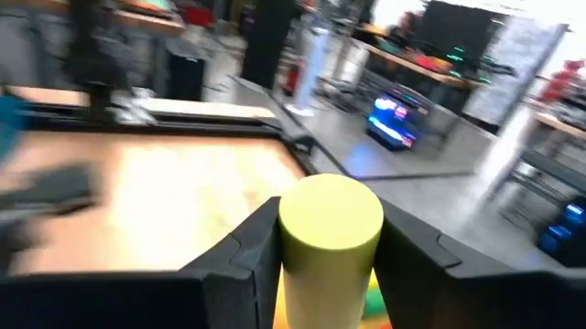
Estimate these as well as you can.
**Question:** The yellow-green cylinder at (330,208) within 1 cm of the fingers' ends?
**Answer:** No

